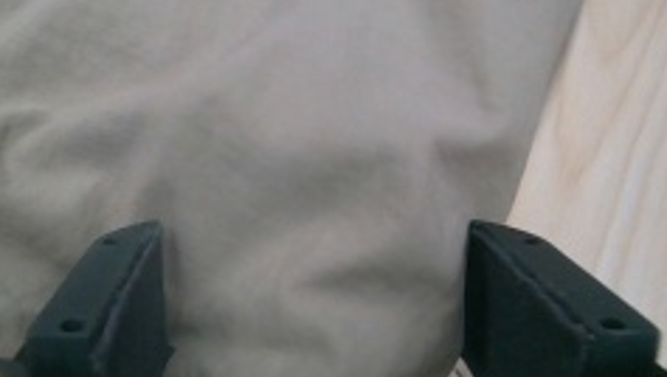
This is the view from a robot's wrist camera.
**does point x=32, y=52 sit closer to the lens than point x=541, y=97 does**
yes

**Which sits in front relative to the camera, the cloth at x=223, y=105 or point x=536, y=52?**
the cloth at x=223, y=105

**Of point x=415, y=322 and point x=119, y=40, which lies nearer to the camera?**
point x=415, y=322

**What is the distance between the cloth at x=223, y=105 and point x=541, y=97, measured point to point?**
3.1 inches

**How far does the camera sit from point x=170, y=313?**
3.8 inches

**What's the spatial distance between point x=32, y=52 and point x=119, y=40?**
0.7 inches

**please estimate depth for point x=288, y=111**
4.7 inches

